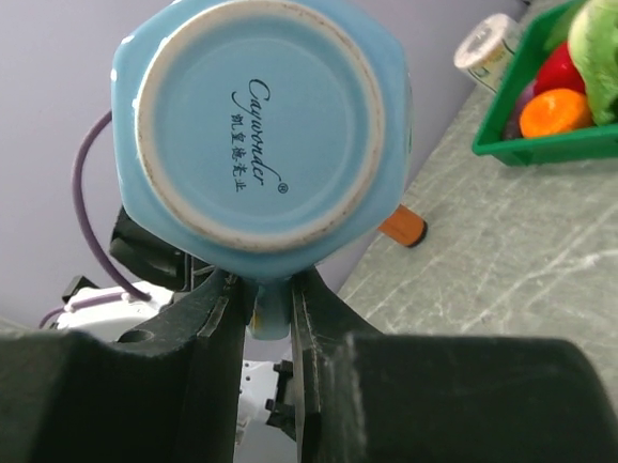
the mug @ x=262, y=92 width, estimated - 6.1 centimetres
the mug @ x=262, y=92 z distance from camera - 8.1 centimetres
